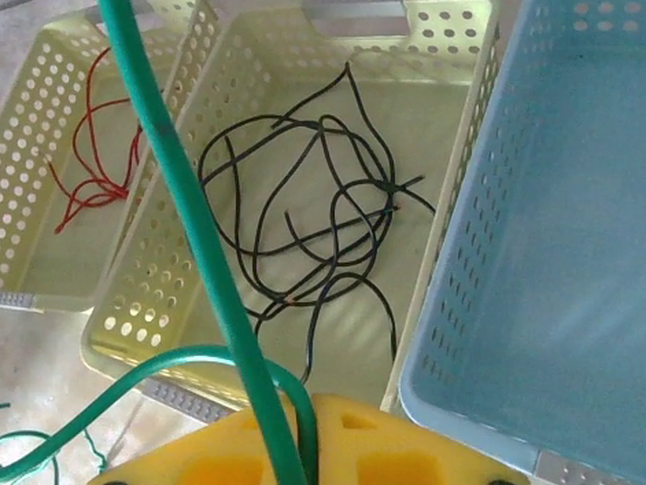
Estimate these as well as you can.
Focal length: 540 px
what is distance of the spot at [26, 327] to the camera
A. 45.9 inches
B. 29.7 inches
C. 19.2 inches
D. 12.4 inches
C. 19.2 inches
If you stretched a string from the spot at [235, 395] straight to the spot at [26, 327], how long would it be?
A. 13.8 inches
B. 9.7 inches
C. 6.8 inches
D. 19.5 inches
B. 9.7 inches
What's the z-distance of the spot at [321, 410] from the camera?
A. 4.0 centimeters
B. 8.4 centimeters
B. 8.4 centimeters
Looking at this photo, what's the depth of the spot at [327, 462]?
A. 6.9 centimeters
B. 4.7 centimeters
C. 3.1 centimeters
A. 6.9 centimeters
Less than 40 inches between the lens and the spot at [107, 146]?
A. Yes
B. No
A. Yes
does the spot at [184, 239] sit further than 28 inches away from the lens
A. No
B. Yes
A. No
